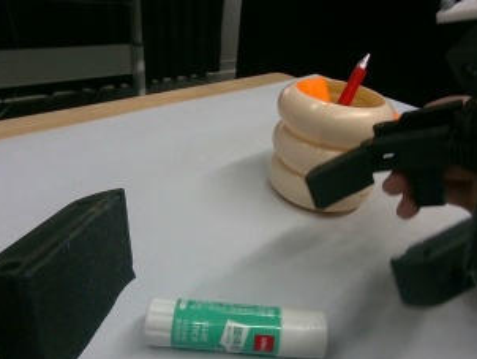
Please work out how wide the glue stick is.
25 mm.
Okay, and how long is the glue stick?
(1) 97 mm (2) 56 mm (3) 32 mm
1
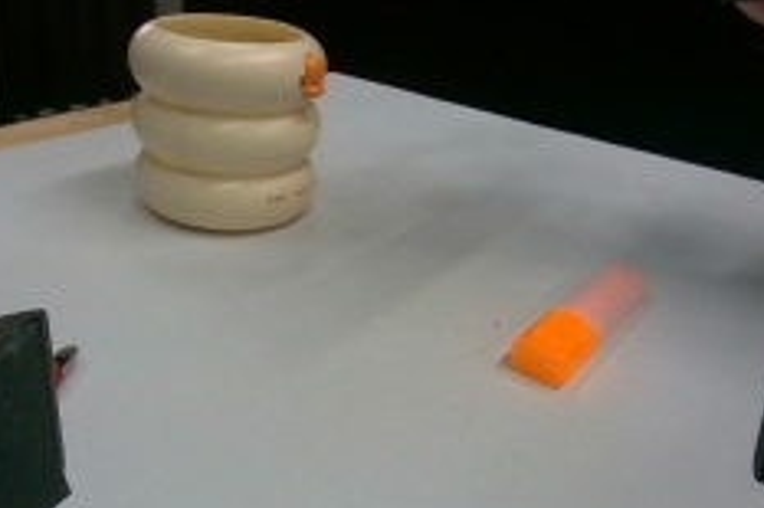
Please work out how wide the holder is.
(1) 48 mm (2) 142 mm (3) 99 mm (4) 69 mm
3
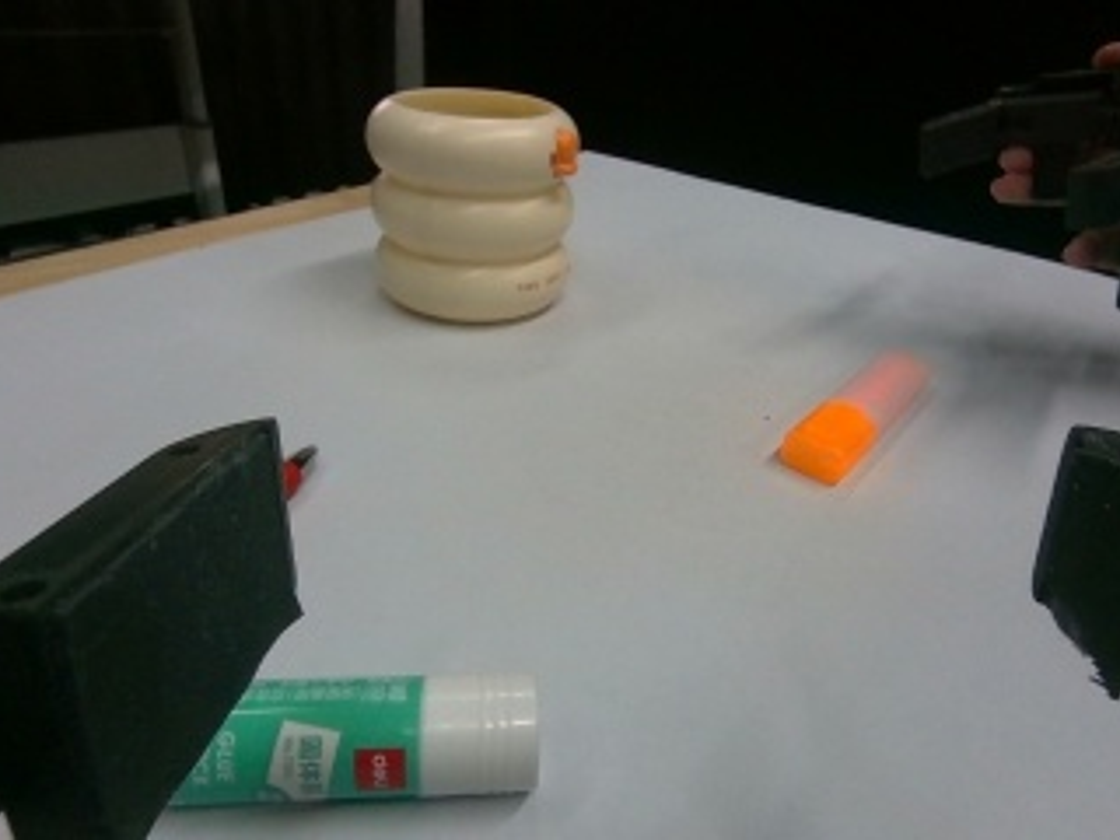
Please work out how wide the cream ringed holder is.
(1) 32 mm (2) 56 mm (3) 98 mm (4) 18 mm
3
